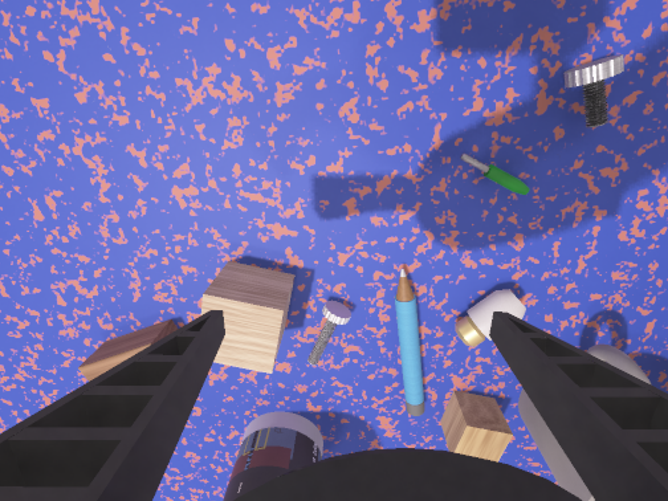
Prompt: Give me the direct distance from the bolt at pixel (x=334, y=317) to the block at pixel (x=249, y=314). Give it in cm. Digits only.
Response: 5.7

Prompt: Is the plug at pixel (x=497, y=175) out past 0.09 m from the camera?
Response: yes

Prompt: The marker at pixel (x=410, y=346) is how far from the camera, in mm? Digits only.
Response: 242

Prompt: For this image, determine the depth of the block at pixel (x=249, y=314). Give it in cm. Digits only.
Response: 20.0

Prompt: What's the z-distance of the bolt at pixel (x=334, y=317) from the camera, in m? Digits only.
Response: 0.230

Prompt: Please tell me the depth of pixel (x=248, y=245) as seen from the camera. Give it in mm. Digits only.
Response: 234

